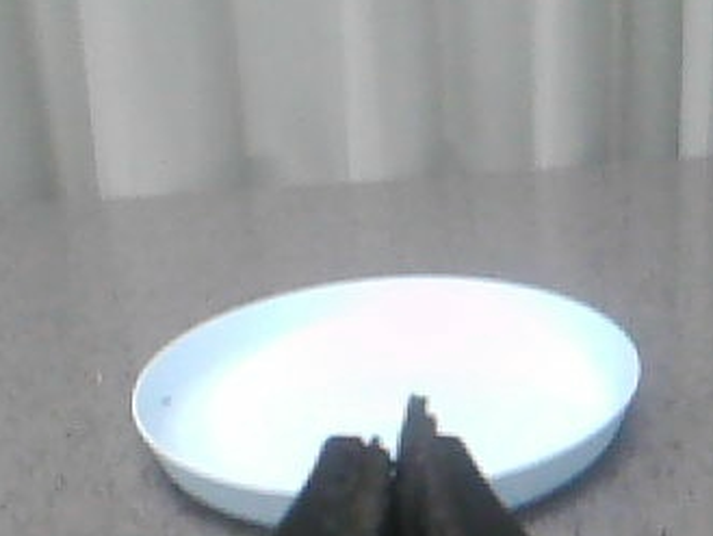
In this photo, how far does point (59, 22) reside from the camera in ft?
2.42

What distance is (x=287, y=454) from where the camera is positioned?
0.38m

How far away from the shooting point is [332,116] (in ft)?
2.45

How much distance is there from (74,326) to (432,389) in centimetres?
19.8

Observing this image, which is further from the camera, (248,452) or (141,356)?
(141,356)

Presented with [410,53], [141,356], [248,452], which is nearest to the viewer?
[248,452]

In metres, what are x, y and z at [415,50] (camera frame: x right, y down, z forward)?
(0.041, -0.150, 0.734)

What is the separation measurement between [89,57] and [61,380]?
13.32 inches

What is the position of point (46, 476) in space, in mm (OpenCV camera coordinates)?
(-108, 73, 378)

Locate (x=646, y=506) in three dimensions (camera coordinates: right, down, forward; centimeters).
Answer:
(8.9, 7.3, 32.4)

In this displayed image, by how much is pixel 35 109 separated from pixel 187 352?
1.303 feet

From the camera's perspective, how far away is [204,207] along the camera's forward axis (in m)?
0.72

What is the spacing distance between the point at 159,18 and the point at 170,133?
0.08 meters

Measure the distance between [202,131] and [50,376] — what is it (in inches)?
12.67

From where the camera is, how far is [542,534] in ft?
1.03

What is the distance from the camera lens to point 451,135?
762mm

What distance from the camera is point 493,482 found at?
0.31 metres

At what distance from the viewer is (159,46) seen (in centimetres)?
72.7

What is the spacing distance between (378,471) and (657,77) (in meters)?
0.68

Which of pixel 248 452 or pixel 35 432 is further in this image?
pixel 35 432

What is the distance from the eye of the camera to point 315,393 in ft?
1.39

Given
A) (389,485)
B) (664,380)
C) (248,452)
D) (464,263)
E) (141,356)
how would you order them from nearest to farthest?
(389,485), (248,452), (664,380), (141,356), (464,263)
